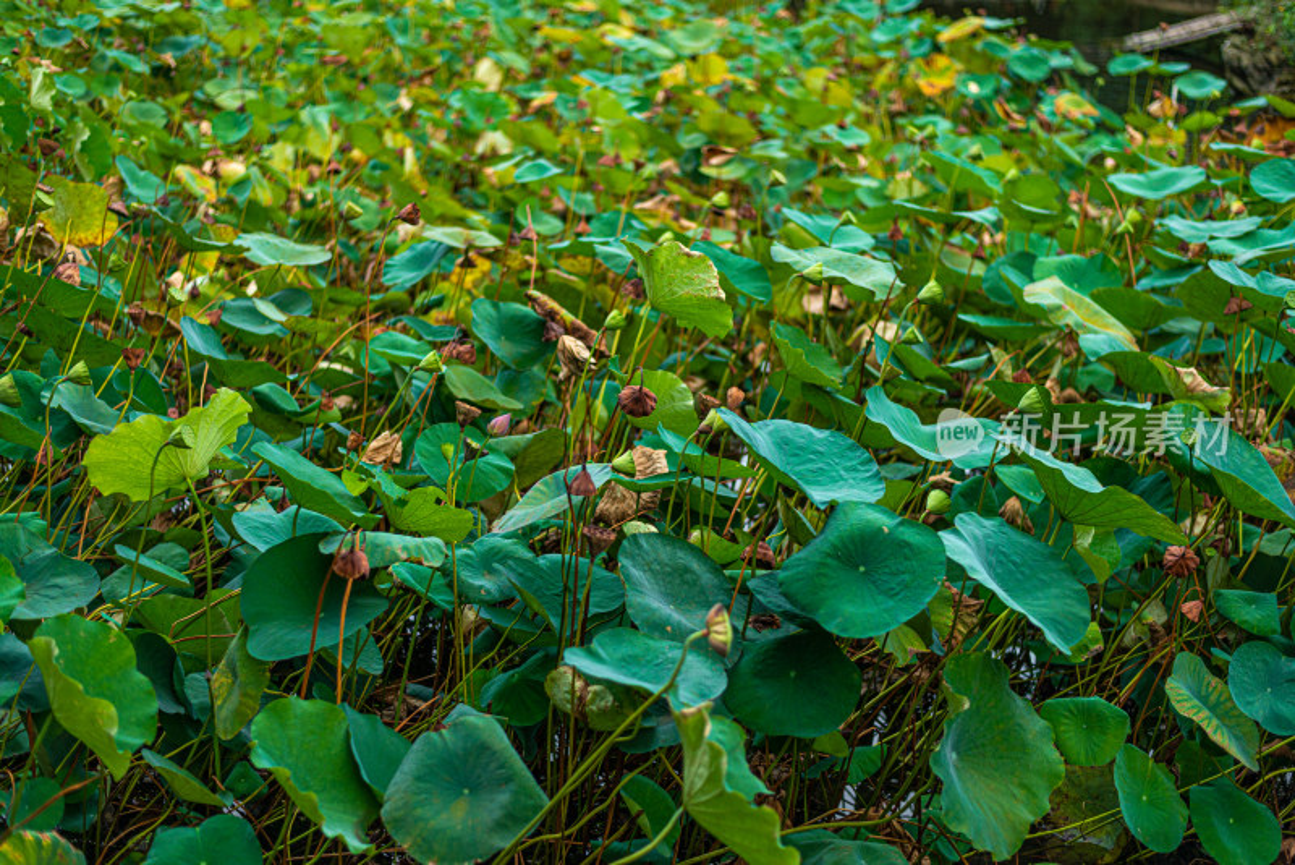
[request] Looking at this photo, would you say the yellow lotus leaf seen at (x=78, y=213) is nearer to the camera than the point at (x=308, y=558)? Reply YES or NO.
[reply] NO
[request] What depth would a depth sensor at the camera report for the point at (x=871, y=527)? Roughly is fine.
[reply] Around 3.5 m
[request] The point at (x=891, y=554) is how far from the camera? Roughly is fine.
[reply] Around 3.5 m
[request] the depth at the point at (x=502, y=698)? Roughly is fine.
[reply] Around 3.6 m
